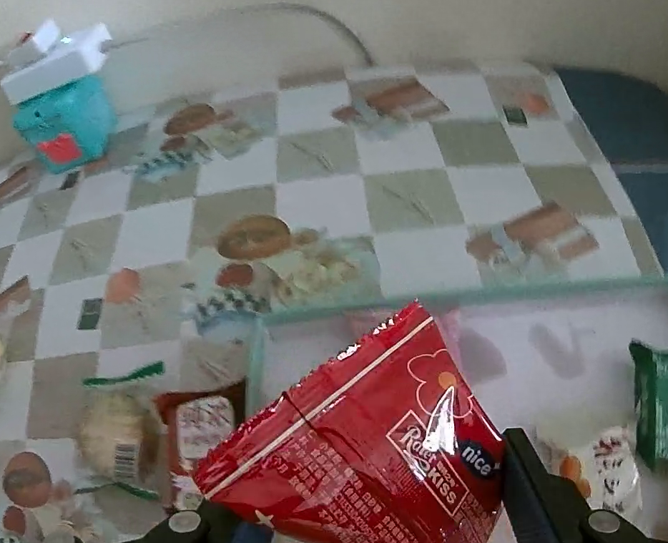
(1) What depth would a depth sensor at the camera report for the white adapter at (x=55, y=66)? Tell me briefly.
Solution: About 29.5 cm from the camera.
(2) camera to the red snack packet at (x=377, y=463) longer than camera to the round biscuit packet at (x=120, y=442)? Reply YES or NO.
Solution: NO
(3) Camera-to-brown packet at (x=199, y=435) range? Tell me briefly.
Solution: I'd estimate 21.3 cm.
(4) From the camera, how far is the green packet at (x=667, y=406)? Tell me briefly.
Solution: The green packet at (x=667, y=406) sits about 19.0 cm away.
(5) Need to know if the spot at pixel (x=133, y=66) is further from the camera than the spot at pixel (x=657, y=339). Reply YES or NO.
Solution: YES
